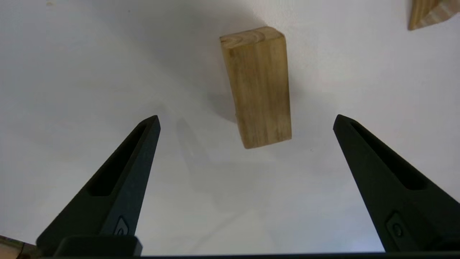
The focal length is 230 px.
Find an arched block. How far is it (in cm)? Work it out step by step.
Pixel: (258, 88)
Edges: (232, 93), (288, 81)
Apparent span = √((288 - 232)² + (93 - 81)²) = 57 px
True span ≈ 2.9 cm
Depth = focal length × true span / apparent span = 230 × 2.9 / 57 = 11.7 cm
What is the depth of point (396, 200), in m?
0.076
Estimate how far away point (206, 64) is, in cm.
13.8
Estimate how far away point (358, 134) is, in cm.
10.1
